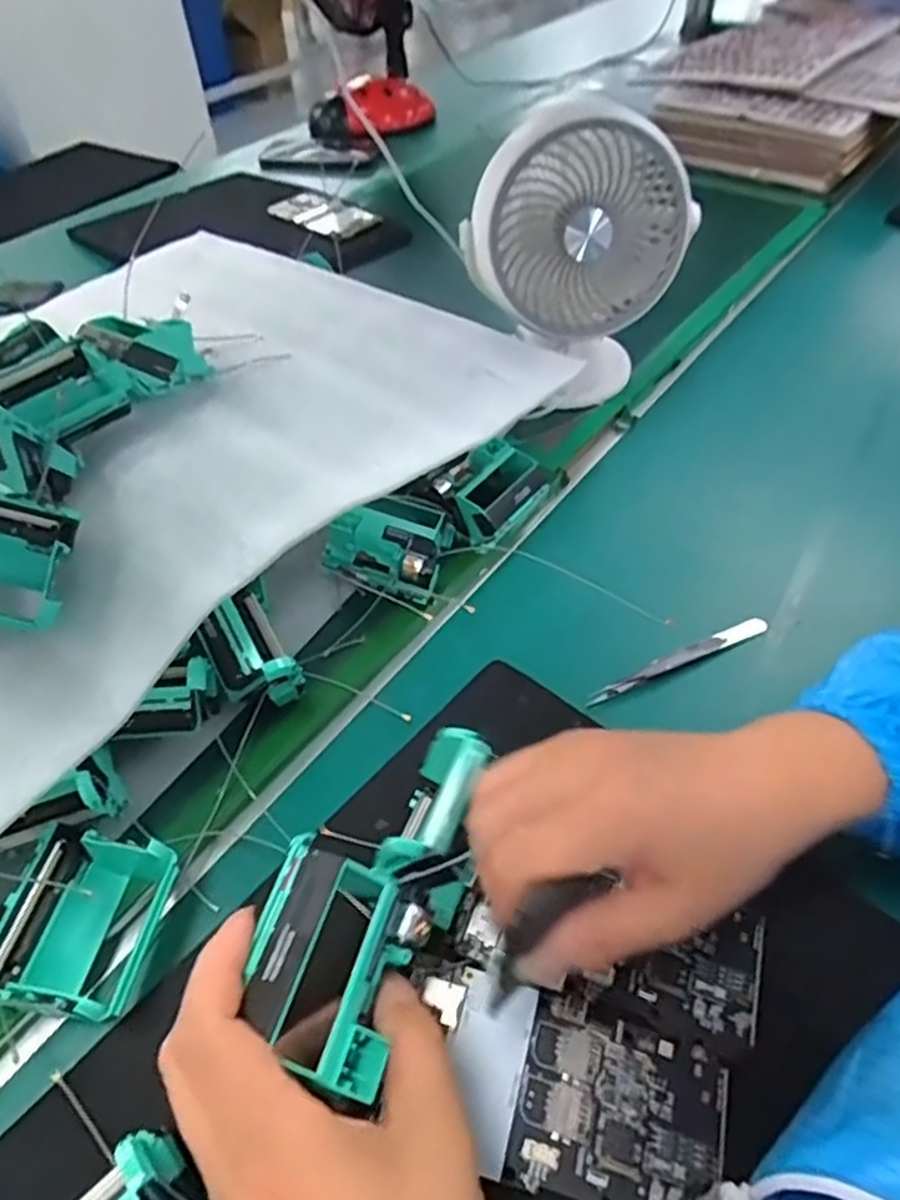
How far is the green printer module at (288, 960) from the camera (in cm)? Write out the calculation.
Endpoints: (358, 862), (305, 1085)
True size ≈ 7.5 cm
Size in the image = √((358 - 305)² + (1085 - 862)²) = 229 px
Focal length ≈ 750 px
Depth = focal length × true size / size in the image = 750 × 7.5 / 229 = 24.6 cm
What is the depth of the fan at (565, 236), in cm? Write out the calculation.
Endpoints: (664, 134), (535, 414)
True size ≈ 22.5 cm
Size in the image = √((664 - 535)² + (414 - 134)²) = 308 px
Depth = focal length × true size / size in the image = 750 × 22.5 / 308 = 54.8 cm
